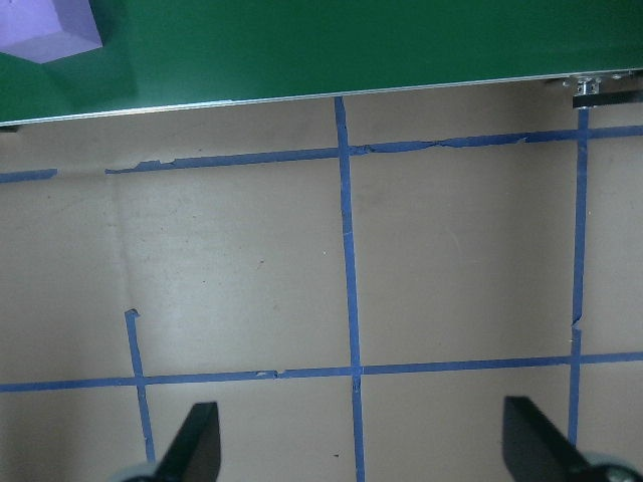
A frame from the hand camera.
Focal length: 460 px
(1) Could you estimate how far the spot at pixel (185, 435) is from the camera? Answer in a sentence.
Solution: The distance between the camera and the spot at pixel (185, 435) comes out to 124 millimetres.
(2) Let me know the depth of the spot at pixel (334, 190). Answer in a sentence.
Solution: From the viewpoint of this photo, the spot at pixel (334, 190) is 482 millimetres away.
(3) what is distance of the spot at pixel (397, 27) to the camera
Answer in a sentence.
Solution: Relative to the camera, the spot at pixel (397, 27) sits at a depth of 381 millimetres.
